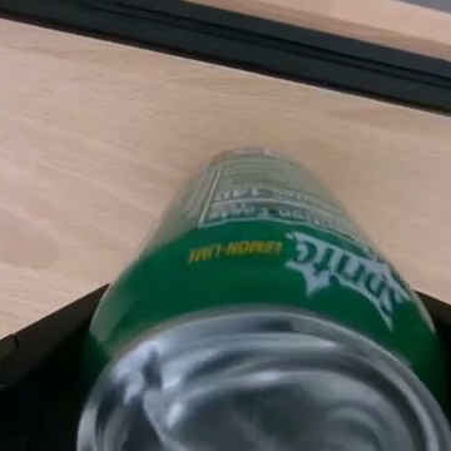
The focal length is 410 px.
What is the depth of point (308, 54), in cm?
16.5
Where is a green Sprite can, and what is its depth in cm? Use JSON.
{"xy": [262, 350], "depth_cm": 6.0}
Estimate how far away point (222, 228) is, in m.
0.074
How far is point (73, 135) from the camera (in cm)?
16.8
